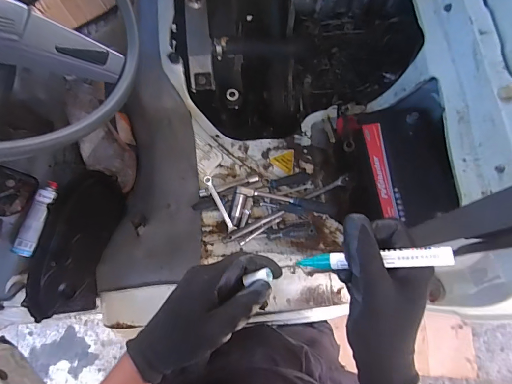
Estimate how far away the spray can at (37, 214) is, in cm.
95.6
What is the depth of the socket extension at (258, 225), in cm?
76.7
